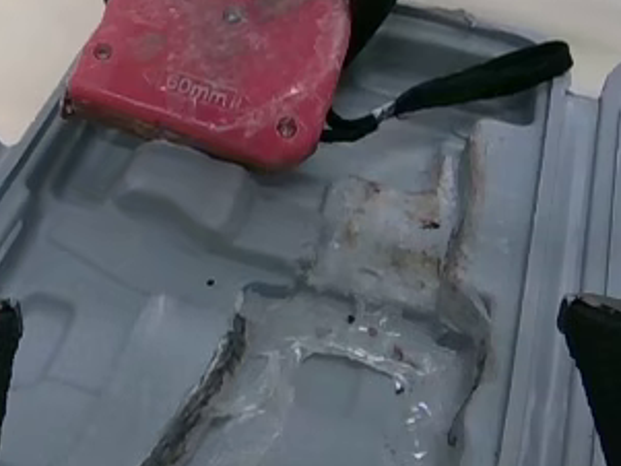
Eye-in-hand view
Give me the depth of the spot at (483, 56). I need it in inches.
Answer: 8.3 inches
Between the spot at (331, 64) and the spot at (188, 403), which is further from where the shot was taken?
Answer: the spot at (331, 64)
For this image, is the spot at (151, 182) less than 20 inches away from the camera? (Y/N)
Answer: Y
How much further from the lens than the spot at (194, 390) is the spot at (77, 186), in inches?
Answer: 1.5 inches
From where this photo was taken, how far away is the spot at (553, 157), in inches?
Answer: 7.5 inches
